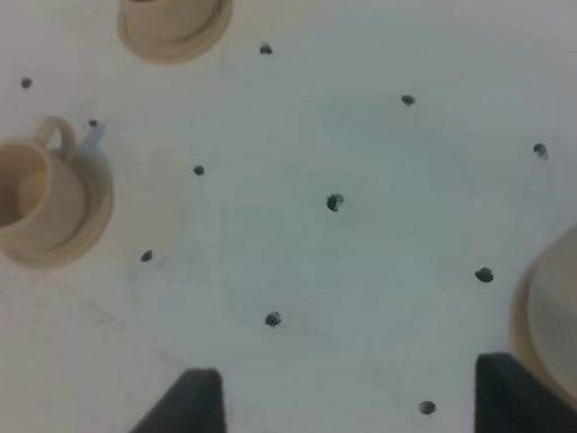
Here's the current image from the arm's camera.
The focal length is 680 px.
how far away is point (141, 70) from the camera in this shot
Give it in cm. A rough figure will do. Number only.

43

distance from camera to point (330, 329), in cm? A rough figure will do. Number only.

35

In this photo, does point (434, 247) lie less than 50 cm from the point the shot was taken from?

Yes.

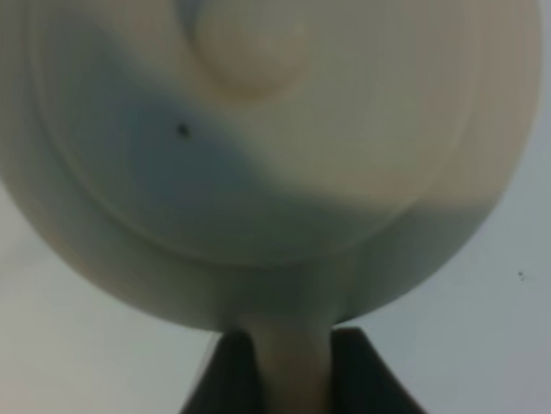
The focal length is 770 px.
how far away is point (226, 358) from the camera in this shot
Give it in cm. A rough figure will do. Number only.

11

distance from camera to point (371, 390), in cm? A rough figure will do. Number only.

10

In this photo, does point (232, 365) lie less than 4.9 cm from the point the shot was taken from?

No.

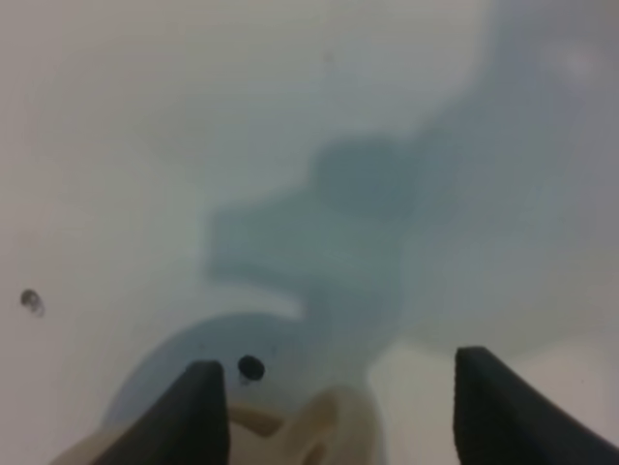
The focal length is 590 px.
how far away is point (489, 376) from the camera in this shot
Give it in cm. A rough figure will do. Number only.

10

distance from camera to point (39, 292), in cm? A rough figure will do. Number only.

19

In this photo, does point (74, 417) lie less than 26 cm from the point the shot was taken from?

Yes.

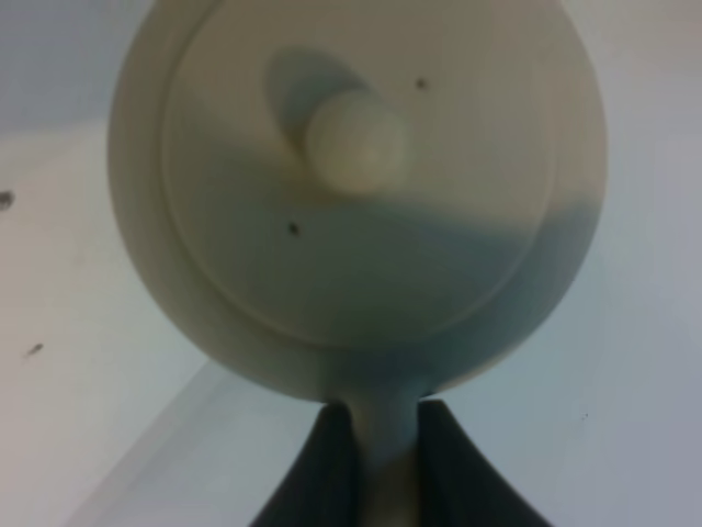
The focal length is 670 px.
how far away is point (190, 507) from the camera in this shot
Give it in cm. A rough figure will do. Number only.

54

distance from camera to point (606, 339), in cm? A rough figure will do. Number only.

42

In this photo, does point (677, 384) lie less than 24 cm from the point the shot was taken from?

No.

